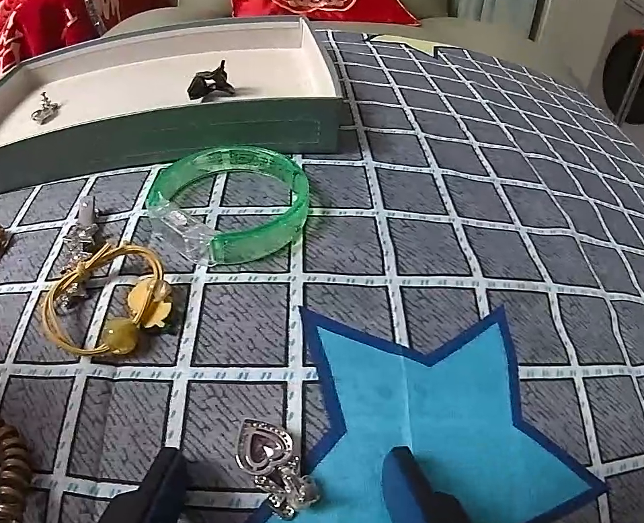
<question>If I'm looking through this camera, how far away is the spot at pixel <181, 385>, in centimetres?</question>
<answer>The depth is 13.0cm.</answer>
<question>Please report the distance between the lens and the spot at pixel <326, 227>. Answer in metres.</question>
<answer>Roughly 0.188m from the viewpoint.</answer>
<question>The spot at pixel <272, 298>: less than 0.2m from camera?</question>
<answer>yes</answer>
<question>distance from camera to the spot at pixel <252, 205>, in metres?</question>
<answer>The spot at pixel <252, 205> sits about 0.197m away.</answer>
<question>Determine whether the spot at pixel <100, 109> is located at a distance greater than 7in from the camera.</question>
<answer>yes</answer>
